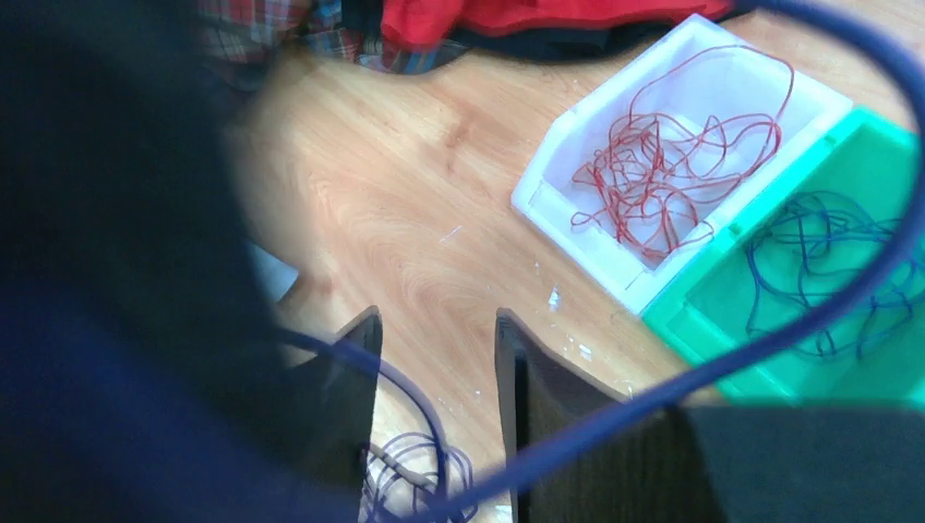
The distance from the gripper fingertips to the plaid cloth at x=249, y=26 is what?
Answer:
0.371 m
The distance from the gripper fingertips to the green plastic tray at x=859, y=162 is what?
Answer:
0.314 m
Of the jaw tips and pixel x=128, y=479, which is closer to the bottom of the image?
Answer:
pixel x=128, y=479
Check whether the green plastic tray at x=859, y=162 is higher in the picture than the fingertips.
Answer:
yes
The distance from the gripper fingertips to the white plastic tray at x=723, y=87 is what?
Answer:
0.312 m
